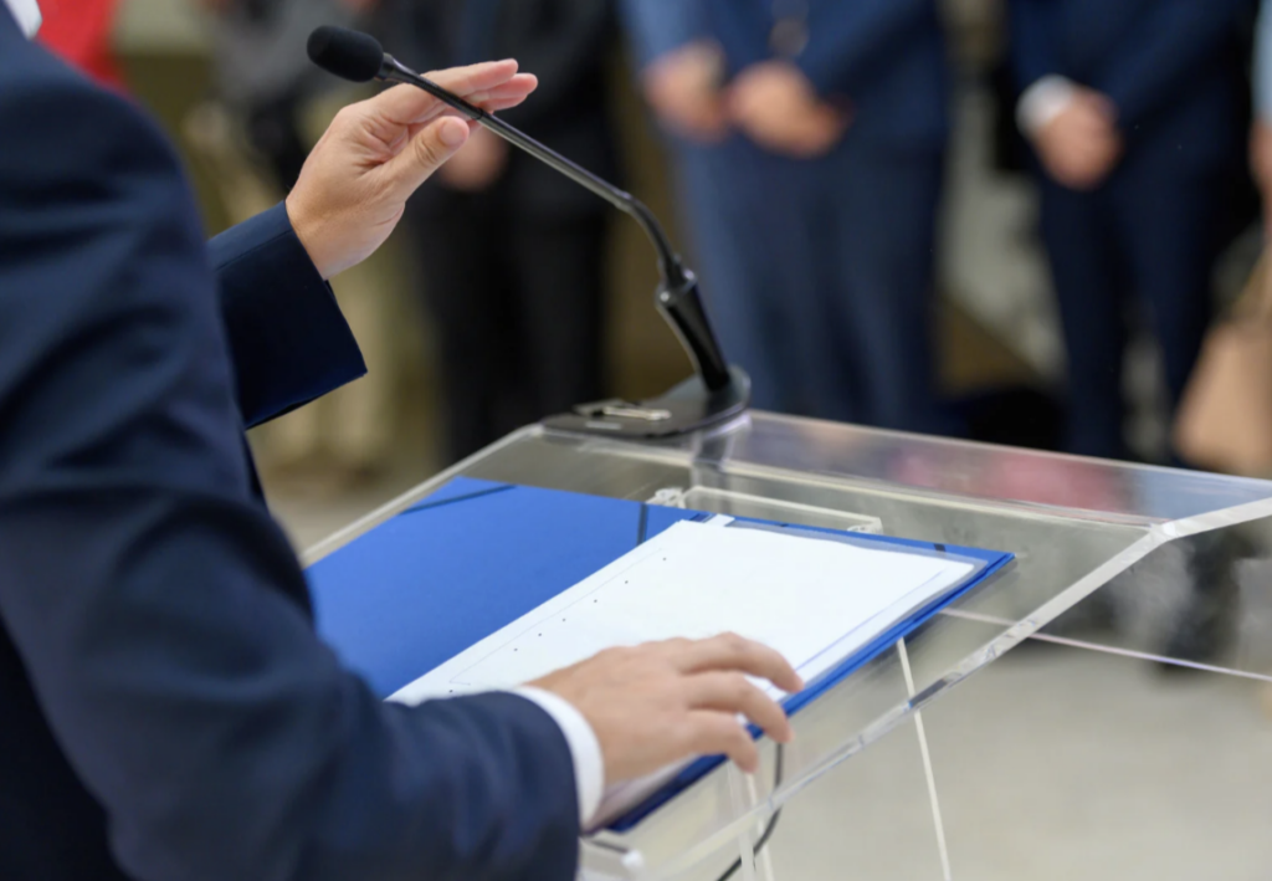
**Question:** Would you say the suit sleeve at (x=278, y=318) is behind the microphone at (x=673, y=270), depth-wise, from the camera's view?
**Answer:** No

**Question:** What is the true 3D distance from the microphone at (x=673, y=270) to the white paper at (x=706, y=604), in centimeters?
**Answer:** Around 39.7 centimeters

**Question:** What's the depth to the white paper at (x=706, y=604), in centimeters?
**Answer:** Around 118.3 centimeters

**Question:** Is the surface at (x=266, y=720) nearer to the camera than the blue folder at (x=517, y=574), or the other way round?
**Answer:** The surface at (x=266, y=720)

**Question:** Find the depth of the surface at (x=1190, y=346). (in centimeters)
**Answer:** Around 220.7 centimeters

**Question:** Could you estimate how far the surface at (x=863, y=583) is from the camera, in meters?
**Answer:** Around 1.187 meters

